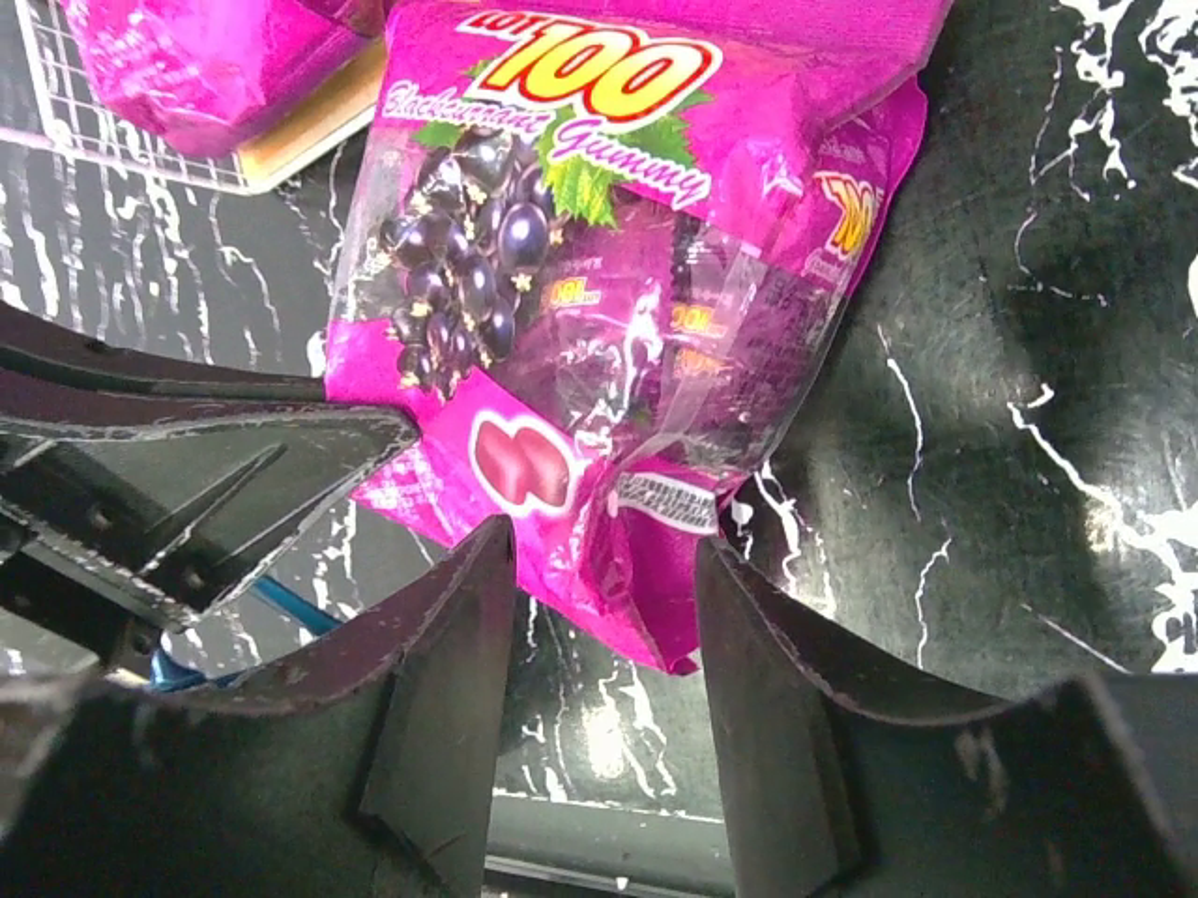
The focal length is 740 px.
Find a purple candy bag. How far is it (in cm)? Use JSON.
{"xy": [618, 281], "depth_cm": 15.1}
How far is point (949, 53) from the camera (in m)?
0.18
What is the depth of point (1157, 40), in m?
0.16
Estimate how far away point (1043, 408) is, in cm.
17.9
